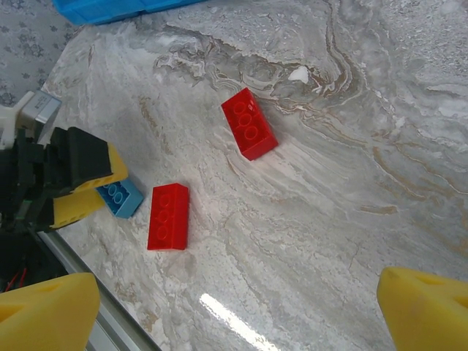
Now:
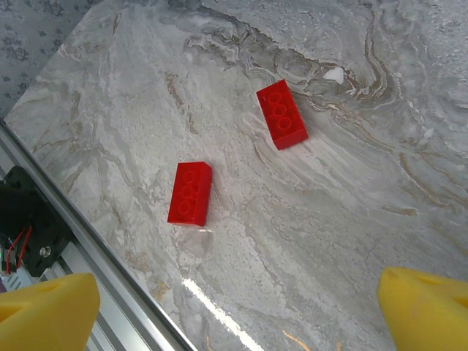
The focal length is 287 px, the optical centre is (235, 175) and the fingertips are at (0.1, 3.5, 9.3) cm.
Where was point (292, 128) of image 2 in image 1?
[259, 137]
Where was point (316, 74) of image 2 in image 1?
[281, 76]
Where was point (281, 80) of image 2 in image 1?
[245, 88]
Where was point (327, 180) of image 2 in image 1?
[302, 186]
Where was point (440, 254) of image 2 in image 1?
[427, 252]
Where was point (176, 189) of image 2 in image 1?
[153, 214]
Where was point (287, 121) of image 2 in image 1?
[253, 130]
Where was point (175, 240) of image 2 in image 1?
[160, 266]
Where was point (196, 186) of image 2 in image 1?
[172, 209]
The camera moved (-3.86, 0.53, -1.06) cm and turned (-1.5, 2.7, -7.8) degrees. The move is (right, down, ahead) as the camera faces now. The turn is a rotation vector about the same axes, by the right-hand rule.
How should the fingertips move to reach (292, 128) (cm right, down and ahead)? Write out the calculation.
In image 1: (259, 137)
Lens distortion: small
With the camera's turn undone = (259, 137) rotated by (1.5, -2.7, 7.8) degrees = (251, 132)
Shift in x = 251 - 292 = -41 px
Pixels from centre = 251 - 235 = 16 px
Depth = (focal length × move right - pixels from centre × move ahead) / shift = (287 × (-3.86) - 16 × (-1.06)) / (-41) = (-1107.82 - (-16.96)) / (-41) = -1090.86 / (-41) = 26.6 cm
Right of the camera = (x - centre x) × depth / focal length = (292 - 235) × 26.6 / 287 = 5.3 cm
Down from the camera = (y - centre y) × depth / focal length = (128 - 175) × 26.6 / 287 = -4.4 cm
Offset = (right, down, depth) - fingertips = (5.3, -4.4, 26.6) - (0.1, 3.5, 9.3) = (5.2, -7.9, 17.3) cm
Would closing now pinch that exact spot? no
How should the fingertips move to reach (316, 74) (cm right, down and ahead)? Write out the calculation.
In image 1: (281, 76)
Lens distortion: small
With the camera's turn undone = (281, 76) rotated by (1.5, -2.7, 7.8) degrees = (281, 75)
Shift in x = 281 - 316 = -35 px
Pixels from centre = 281 - 235 = 46 px
Depth = (focal length × move right - pixels from centre × move ahead) / shift = (287 × (-3.86) - 46 × (-1.06)) / (-35) = (-1107.82 - (-48.76)) / (-35) = -1059.06 / (-35) = 30.3 cm
Right of the camera ≈ 8.7 cm
Down from the camera ≈ -10.8 cm
Offset = (right, down, depth) - fingertips = (8.7, -10.8, 30.3) - (0.1, 3.5, 9.3) = (8.6, -14.3, 21.0) cm
Would closing now pinch that exact spot? no
